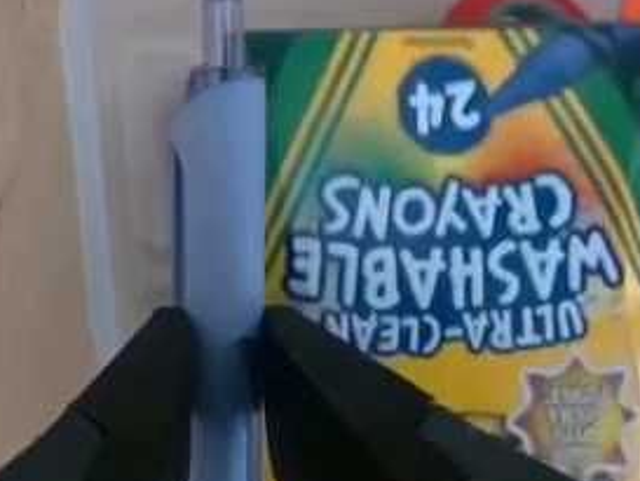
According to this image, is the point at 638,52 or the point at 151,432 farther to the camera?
the point at 638,52

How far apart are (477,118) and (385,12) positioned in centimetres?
5.3

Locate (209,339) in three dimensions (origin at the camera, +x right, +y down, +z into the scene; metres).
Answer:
(-0.015, 0.013, 0.099)

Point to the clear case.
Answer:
(106, 109)

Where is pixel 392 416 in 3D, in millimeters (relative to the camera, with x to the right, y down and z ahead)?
(7, 17, 77)

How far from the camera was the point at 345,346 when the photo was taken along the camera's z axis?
0.096m

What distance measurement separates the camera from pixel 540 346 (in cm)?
13.2

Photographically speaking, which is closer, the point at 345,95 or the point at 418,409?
the point at 418,409

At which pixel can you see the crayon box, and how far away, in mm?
(444, 249), 127 mm

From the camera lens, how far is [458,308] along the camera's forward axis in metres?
0.127

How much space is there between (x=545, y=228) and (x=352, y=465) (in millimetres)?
69

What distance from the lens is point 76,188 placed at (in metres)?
0.146

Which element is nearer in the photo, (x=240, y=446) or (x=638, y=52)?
(x=240, y=446)

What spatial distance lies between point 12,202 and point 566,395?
104 millimetres

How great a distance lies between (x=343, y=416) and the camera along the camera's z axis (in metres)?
0.077

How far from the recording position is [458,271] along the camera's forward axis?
127mm

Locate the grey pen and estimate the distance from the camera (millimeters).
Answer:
(219,226), 98 millimeters

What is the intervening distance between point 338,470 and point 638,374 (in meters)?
0.076

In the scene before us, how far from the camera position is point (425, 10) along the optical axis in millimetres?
175

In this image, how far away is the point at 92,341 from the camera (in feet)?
0.479
